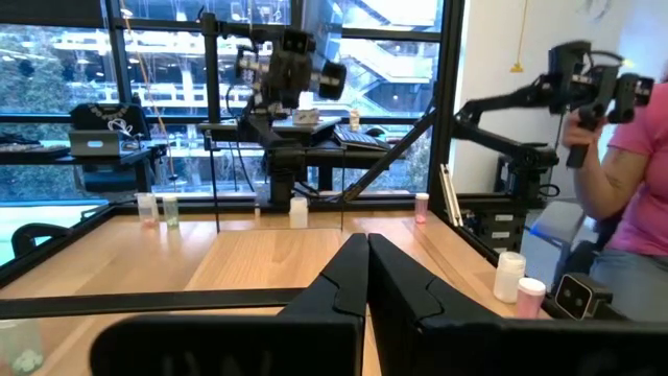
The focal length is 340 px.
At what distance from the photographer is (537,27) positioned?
238.7 cm

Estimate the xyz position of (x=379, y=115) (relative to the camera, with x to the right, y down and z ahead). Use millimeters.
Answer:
(401, -722, 3200)

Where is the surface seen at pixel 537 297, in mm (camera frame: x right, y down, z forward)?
(219, 115, 366)

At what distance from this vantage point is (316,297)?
0.065 m

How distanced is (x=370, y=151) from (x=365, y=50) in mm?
2120

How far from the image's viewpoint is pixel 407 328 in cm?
6.5

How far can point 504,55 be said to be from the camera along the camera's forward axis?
8.012 ft

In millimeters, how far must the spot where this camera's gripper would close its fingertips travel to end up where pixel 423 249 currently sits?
521

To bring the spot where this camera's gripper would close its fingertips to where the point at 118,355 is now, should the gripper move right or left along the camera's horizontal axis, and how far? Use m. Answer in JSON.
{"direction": "left", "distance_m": 0.034}

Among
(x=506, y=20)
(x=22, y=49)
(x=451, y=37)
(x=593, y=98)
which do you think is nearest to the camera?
(x=593, y=98)

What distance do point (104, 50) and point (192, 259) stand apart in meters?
3.148

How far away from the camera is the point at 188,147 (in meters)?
2.913

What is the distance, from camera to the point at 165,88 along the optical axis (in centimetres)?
282.5

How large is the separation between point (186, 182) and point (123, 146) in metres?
0.914

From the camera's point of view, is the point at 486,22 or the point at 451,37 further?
the point at 486,22

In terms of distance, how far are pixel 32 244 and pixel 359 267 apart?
0.707 m

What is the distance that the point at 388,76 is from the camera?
312.8 centimetres

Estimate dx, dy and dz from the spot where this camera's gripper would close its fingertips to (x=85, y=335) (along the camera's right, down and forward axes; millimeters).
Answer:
(-289, 140, 261)

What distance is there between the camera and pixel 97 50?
9.240 ft

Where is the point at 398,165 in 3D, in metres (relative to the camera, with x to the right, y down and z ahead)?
(0.157, -0.067, 0.866)

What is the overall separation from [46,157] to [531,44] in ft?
10.498

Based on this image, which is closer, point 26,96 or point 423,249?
point 423,249

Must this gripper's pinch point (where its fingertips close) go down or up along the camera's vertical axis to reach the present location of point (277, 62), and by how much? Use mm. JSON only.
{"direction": "up", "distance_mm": 234}

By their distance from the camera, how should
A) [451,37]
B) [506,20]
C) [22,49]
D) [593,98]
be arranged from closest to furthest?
[593,98] < [451,37] < [506,20] < [22,49]

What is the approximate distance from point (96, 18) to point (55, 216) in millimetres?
1722

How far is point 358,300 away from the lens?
0.208 feet
